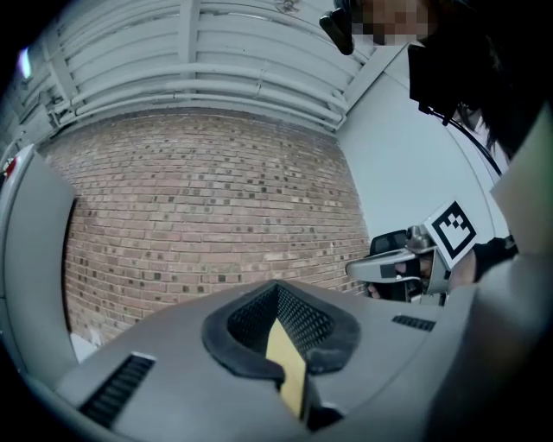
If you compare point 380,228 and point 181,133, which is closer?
point 181,133

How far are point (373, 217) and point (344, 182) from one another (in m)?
0.480

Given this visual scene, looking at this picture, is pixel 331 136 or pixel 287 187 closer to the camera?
pixel 287 187

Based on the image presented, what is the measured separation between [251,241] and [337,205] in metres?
0.849

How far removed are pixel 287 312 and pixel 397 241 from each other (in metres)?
1.185

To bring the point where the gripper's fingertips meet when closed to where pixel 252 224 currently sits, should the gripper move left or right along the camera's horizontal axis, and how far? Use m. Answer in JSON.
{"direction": "left", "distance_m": 0.156}

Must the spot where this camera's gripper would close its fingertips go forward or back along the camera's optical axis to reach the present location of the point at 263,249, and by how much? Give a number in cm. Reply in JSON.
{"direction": "forward", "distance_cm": 70.1}

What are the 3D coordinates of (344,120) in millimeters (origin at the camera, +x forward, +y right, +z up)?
(1268, 842, 1205)

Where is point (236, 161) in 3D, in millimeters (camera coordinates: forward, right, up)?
(950, -305, 444)

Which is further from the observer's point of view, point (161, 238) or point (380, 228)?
point (380, 228)

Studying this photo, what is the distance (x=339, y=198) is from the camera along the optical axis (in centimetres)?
119.1

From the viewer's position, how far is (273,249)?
834 mm

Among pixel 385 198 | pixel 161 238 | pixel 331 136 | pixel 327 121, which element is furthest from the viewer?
pixel 331 136

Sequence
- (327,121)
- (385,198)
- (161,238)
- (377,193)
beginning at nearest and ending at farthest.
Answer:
1. (161,238)
2. (385,198)
3. (377,193)
4. (327,121)

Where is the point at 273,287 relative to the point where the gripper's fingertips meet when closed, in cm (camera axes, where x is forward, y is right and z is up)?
(-1.8, -1.0, 0.2)

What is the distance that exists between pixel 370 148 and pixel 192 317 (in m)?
1.766

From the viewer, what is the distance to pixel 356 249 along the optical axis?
1.069m

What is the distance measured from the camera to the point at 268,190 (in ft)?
3.143

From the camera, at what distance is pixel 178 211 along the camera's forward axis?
70.8cm

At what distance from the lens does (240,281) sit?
2.322 feet

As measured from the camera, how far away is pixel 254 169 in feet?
3.214

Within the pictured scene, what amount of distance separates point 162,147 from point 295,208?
120.5 centimetres

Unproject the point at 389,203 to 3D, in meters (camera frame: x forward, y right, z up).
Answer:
(1.010, 1.081, 0.146)

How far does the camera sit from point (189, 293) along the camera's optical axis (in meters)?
0.596

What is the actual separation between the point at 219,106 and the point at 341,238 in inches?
72.50

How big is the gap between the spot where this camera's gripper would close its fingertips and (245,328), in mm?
55

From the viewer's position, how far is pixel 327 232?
1015 millimetres
